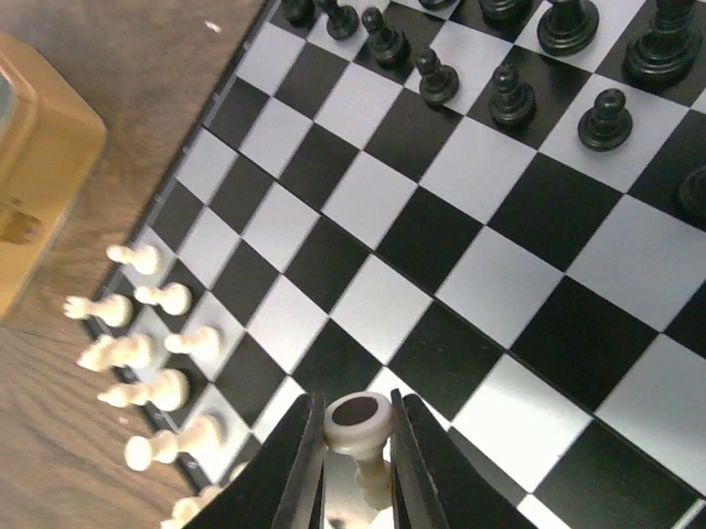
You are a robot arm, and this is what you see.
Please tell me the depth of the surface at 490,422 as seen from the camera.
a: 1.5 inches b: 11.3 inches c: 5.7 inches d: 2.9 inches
c: 5.7 inches
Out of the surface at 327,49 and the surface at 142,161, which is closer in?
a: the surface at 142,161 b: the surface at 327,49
b: the surface at 327,49
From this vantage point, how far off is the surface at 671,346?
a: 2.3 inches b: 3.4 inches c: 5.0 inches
c: 5.0 inches
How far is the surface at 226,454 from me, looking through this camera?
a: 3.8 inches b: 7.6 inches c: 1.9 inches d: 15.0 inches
b: 7.6 inches
